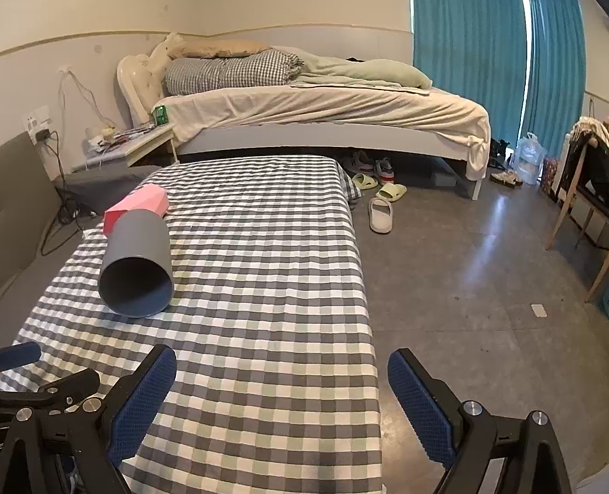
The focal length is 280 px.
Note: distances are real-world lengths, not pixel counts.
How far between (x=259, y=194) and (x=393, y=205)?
3.888 feet

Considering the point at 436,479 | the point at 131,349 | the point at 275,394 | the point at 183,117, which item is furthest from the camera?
the point at 183,117

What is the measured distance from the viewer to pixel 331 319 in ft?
0.736

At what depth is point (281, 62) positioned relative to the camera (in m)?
1.411

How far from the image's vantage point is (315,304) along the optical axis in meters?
0.238

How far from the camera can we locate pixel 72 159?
95.5 centimetres

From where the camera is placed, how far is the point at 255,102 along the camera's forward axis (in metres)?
1.347

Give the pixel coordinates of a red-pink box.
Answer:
(136, 203)

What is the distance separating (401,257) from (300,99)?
95.6 centimetres

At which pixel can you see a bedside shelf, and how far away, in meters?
(132,144), 1.020 meters

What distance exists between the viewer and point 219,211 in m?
0.375

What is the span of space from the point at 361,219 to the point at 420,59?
232.1 centimetres

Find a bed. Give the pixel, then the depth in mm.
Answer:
[319, 109], 1339 mm

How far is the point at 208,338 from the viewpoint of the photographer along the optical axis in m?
0.208

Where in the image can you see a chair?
[588, 185]

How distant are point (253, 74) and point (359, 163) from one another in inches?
33.30

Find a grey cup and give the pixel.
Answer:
(136, 265)

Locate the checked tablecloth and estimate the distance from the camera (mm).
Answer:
(266, 283), 260 mm

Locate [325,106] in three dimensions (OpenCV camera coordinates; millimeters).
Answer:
(123, -746, 1330)

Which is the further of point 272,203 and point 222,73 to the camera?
point 222,73

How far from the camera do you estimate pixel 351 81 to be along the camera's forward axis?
1564mm

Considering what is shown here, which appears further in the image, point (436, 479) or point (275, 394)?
point (436, 479)

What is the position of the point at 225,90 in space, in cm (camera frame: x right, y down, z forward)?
(-43.1, -90.6, 135.2)
